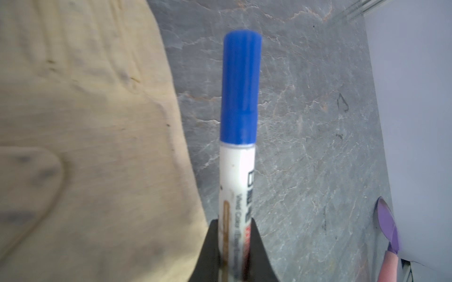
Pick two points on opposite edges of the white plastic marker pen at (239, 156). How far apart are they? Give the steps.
Actual span ≈ 1.3 cm
Opposite edges: (219, 155), (254, 157)
Apparent span = √((254 - 219)² + (157 - 155)²) = 35 px
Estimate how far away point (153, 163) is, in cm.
10.1
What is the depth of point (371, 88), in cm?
41.4
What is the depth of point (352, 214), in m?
0.267
